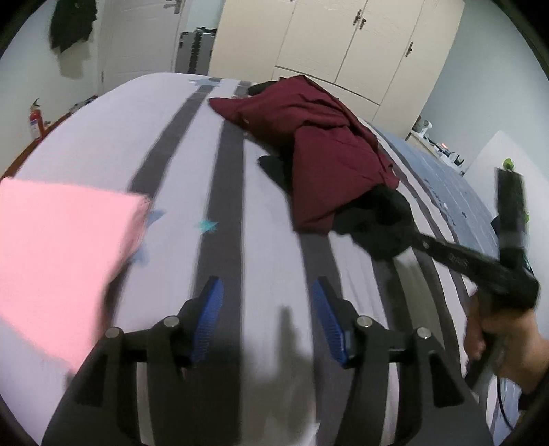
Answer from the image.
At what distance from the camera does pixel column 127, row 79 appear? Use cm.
126.7

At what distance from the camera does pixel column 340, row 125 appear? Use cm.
33.1

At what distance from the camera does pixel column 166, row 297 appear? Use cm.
14.1

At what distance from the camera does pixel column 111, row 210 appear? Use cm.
14.4

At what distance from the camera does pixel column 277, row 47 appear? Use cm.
91.4

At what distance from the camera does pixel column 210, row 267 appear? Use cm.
16.9

